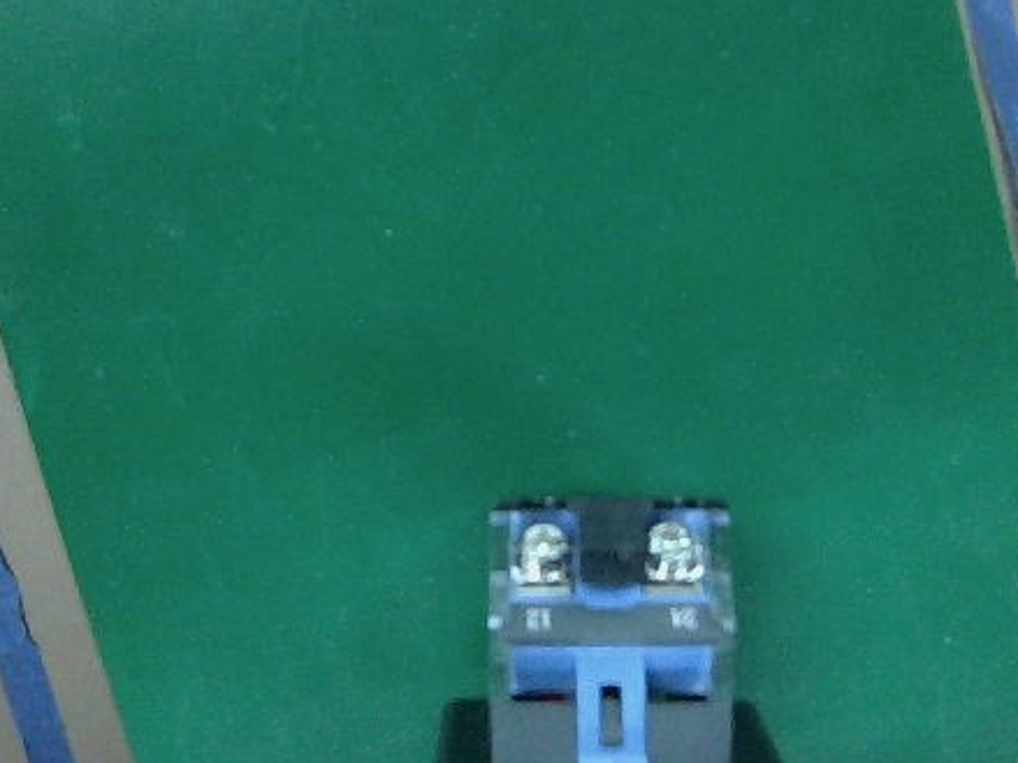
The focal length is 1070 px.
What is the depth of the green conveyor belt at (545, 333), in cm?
15.7
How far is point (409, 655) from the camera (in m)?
0.162
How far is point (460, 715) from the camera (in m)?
0.153
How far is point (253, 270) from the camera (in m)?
0.156
